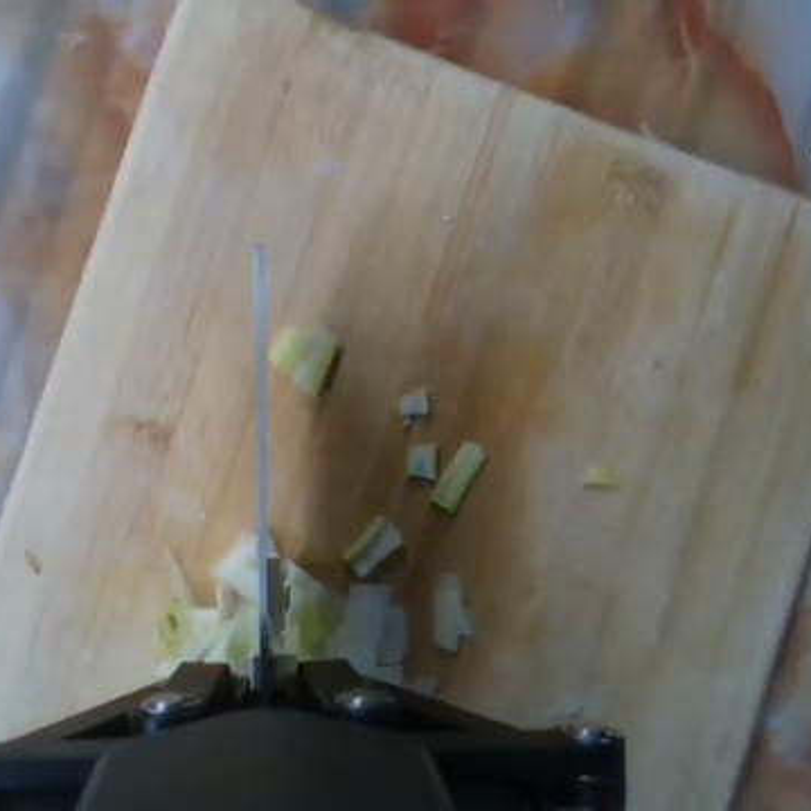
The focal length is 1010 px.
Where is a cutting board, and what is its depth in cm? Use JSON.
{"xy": [625, 305], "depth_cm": 30.8}
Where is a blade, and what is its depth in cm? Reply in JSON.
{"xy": [260, 255], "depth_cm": 29.4}
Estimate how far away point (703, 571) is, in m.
0.312
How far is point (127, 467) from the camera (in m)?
0.291
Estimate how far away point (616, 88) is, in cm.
32.4
